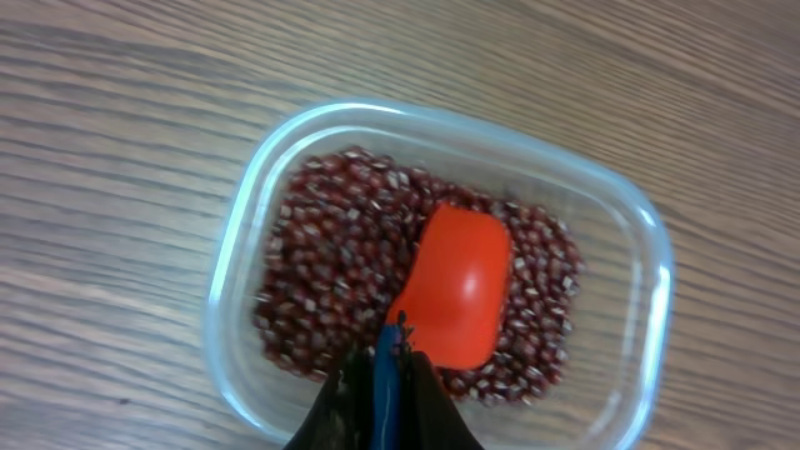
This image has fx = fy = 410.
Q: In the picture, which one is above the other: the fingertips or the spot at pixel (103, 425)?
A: the fingertips
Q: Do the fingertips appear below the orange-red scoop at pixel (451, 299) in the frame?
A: yes
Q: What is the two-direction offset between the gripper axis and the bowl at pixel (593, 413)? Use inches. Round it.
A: right 4; down 4
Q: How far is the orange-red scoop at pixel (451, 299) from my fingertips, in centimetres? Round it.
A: 5
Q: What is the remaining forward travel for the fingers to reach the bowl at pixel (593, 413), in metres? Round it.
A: 0.08
